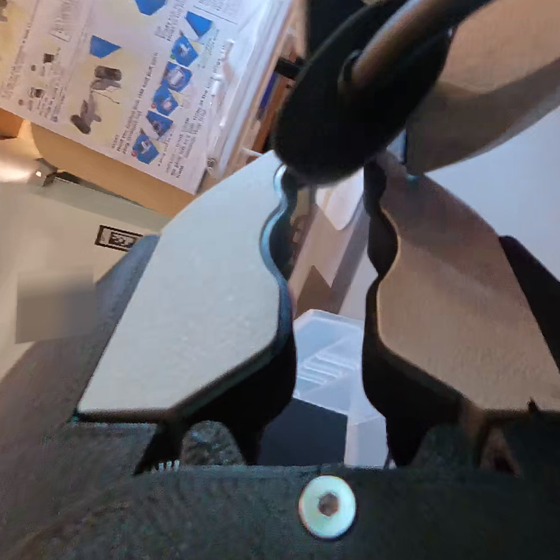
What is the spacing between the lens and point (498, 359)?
0.231 feet

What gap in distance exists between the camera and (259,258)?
0.296 ft

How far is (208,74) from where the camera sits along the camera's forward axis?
18.72 inches

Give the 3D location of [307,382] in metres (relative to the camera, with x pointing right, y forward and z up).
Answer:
(0.022, 0.343, -0.066)

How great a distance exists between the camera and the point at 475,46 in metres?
0.072

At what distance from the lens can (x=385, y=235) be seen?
0.096m

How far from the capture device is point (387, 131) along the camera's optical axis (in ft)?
0.272

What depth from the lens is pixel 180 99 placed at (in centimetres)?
48.9

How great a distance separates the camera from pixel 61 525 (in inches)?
2.24

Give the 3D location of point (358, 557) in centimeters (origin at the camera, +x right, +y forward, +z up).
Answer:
(0.8, 5.2, -2.7)

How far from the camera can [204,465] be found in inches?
2.50
